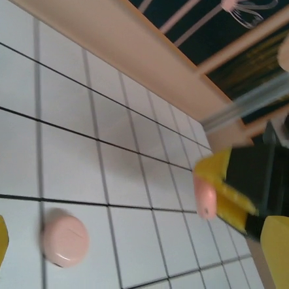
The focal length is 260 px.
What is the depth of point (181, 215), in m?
0.475
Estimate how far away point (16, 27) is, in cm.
36.8
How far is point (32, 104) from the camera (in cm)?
32.3
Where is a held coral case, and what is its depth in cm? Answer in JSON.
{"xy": [206, 198], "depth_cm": 24.0}
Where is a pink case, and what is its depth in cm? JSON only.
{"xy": [64, 239], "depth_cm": 24.7}
